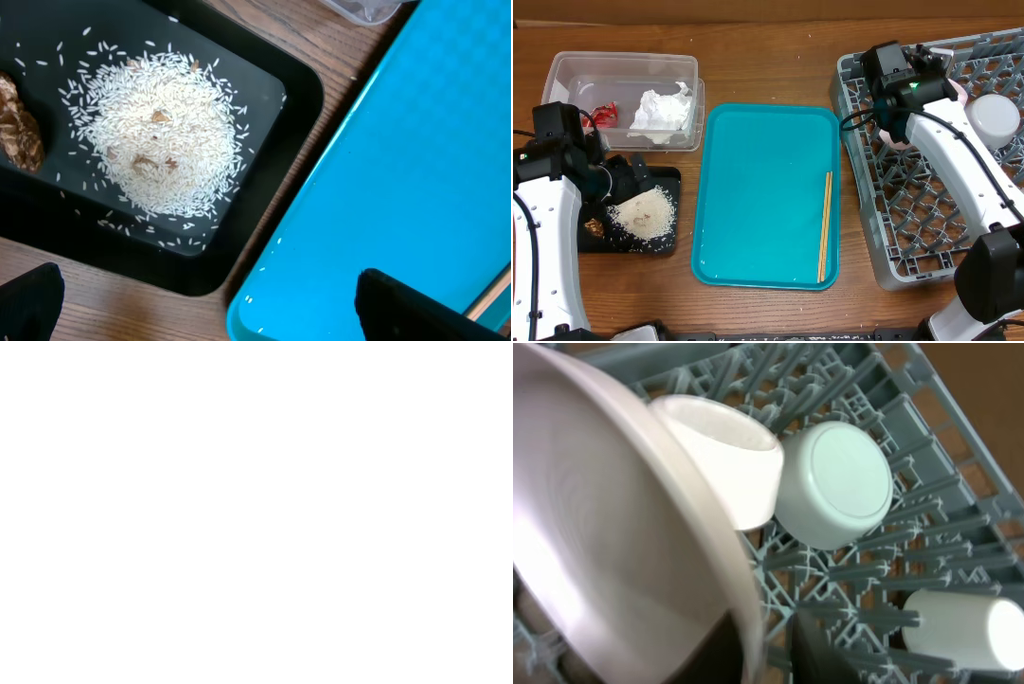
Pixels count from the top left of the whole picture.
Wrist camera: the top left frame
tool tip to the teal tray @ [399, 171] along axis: 0.18 metres
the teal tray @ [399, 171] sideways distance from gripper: right: 0.17 metres
